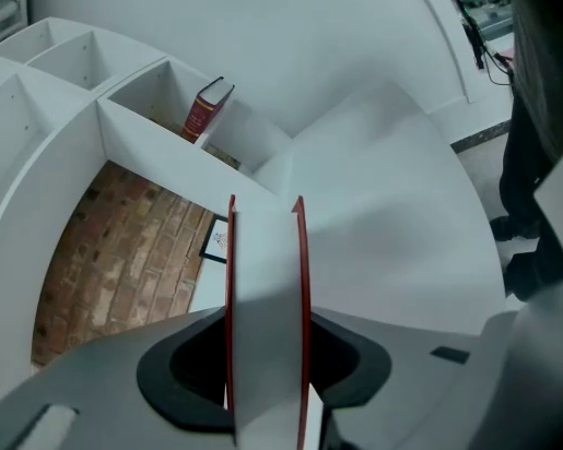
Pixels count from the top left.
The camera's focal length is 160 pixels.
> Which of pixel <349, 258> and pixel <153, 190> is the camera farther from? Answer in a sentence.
Of the two, pixel <349, 258> and pixel <153, 190>, the farther is pixel <153, 190>.
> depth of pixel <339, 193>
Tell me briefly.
In camera coordinates, pixel <339, 193> has a depth of 0.302 meters.
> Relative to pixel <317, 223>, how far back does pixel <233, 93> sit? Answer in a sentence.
The depth of pixel <233, 93> minus the depth of pixel <317, 223> comes out to 0.109 meters.
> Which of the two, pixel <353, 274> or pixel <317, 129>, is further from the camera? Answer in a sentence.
Of pixel <353, 274> and pixel <317, 129>, the more distant from the viewpoint is pixel <317, 129>.
